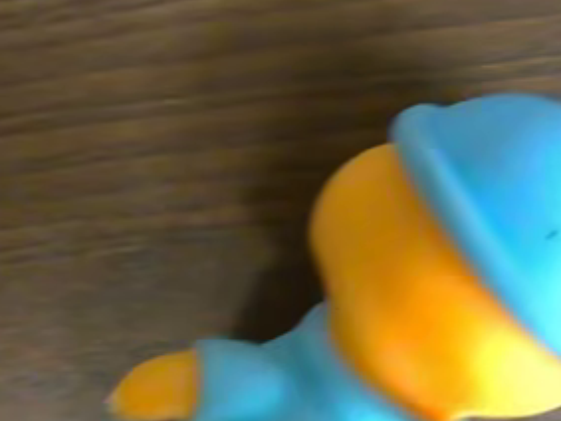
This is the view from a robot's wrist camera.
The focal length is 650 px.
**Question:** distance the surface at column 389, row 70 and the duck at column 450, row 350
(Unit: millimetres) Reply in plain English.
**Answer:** The actual distance between the surface at column 389, row 70 and the duck at column 450, row 350 is close to 73mm.

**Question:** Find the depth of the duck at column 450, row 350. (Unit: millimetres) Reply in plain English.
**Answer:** Looking through the camera, the duck at column 450, row 350 is about 83mm away.

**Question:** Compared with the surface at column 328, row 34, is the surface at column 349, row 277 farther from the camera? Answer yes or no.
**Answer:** no

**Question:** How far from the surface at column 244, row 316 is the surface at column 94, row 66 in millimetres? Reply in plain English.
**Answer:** A straight line from the surface at column 94, row 66 to the surface at column 244, row 316 would be 64mm long.

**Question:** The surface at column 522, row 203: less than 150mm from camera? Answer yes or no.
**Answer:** yes

